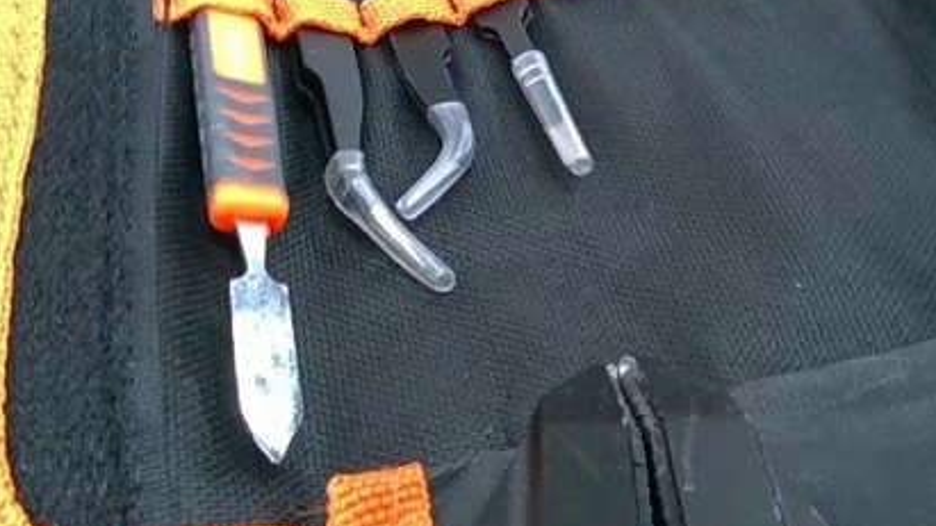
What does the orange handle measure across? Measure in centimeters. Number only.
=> 1.0
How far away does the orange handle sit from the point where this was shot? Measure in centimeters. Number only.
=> 13.6
